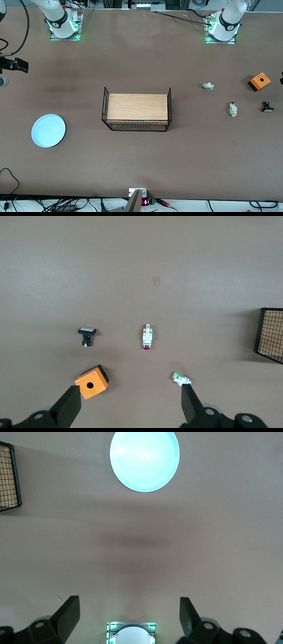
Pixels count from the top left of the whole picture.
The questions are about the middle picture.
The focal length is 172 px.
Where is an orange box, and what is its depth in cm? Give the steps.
Pixel: (92, 381)
Endpoints: (86, 372), (98, 393)
Size in pixels = √((98 − 86)² + (393 − 372)²) = 24 px
Real size ≈ 7.7 cm
Distance = focal length × real size / size in pixels = 172 × 7.7 / 24 = 55.2 cm
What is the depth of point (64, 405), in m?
0.118
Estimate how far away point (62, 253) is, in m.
0.555
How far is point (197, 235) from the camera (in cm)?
54.8
